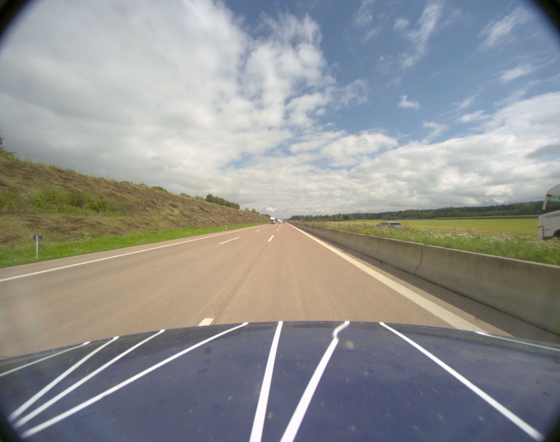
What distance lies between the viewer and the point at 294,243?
1386cm

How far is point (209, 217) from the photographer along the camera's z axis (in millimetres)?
50521

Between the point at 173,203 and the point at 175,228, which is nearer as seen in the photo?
the point at 175,228

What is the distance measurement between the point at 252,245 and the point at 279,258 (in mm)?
5712

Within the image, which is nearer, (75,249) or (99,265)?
(99,265)

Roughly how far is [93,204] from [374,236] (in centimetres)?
2598

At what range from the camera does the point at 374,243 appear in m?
7.72

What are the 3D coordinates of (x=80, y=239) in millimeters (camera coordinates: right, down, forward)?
(-15908, 1261, 15628)

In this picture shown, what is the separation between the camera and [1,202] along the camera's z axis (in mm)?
13423

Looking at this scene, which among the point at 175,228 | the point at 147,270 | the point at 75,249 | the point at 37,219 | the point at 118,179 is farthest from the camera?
the point at 118,179

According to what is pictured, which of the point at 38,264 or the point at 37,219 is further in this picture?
the point at 37,219

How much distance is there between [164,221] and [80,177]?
11.6 metres

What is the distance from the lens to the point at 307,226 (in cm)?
3109

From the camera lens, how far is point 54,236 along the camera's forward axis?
47.1ft

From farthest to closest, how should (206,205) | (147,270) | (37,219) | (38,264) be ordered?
(206,205) → (37,219) → (38,264) → (147,270)

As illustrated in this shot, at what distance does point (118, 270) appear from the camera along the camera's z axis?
7.49 m

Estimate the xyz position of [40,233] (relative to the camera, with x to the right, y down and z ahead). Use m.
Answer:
(-16.90, 0.74, 13.81)

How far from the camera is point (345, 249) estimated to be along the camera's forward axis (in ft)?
34.9

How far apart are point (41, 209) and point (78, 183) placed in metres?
11.0

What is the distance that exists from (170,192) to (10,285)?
160 feet

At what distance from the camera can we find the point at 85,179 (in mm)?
26887

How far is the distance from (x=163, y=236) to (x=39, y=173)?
13668mm

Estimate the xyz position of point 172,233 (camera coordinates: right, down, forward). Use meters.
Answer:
(-14.91, 1.42, 26.91)
